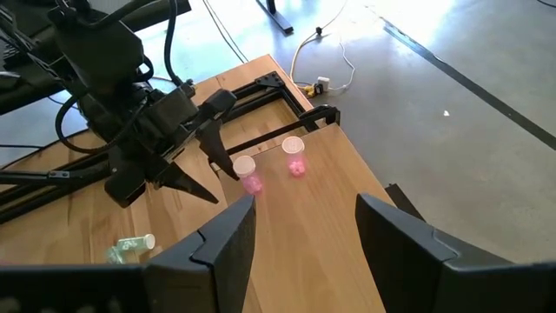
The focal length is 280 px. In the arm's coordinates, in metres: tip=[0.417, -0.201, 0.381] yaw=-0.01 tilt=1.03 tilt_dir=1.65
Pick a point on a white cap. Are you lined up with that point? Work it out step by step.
White cap: pixel (292, 143)
Where the gripper would land if lowered vertically: below the picture
Gap right in the picture ≈ -0.024 m
Gap up in the picture ≈ 0.175 m
Picture right, in the arm's axes = (cos(yaw), sin(yaw)) = (cos(-0.01), sin(-0.01)) = (1.000, -0.010)
Picture up, in the arm's axes = (-sin(yaw), cos(yaw)) = (0.010, 1.000)
Move = gap right * picture right + gap up * picture up = -0.024 * (1.000, -0.010) + 0.175 * (0.010, 1.000) = (-0.022, 0.175) m
Target = tip + move = (0.417, -0.201) + (-0.022, 0.175) = (0.395, -0.026) m
Length of the move = sqrt((-0.022)^2 + 0.175^2) = 0.176 m
Lined up (within 0.02 m)? 0.176 >= 0.02, so no
